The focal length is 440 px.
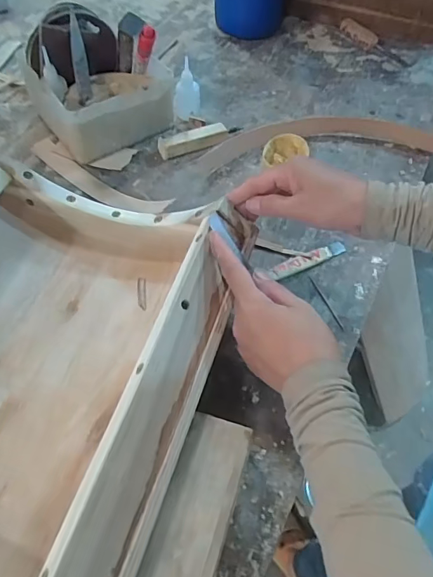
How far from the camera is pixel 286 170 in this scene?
0.377 m

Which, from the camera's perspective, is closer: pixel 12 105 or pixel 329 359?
pixel 329 359

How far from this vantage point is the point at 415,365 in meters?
1.067

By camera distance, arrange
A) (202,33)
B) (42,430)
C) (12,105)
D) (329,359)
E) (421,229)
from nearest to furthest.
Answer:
1. (329,359)
2. (421,229)
3. (42,430)
4. (12,105)
5. (202,33)

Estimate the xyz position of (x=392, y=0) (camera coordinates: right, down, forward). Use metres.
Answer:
(0.298, -0.488, 0.725)

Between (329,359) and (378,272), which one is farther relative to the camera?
(378,272)

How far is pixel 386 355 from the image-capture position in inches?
40.34

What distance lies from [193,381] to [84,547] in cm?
12.7

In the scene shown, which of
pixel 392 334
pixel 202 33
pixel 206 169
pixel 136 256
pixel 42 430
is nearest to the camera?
pixel 42 430

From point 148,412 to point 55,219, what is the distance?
0.288 metres

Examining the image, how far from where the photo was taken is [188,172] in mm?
584

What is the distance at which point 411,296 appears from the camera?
97.3 cm

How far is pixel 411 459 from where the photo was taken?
1.175 meters

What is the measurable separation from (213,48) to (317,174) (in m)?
0.508

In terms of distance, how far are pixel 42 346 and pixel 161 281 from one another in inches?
5.15

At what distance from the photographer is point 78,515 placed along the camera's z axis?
0.872ft

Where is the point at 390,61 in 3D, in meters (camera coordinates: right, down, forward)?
(0.297, -0.389, 0.735)

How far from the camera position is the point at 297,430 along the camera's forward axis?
292mm

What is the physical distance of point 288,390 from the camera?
311mm

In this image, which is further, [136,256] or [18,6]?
[18,6]

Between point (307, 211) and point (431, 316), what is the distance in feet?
4.024

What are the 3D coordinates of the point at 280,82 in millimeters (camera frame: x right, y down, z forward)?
(103, -332, 692)
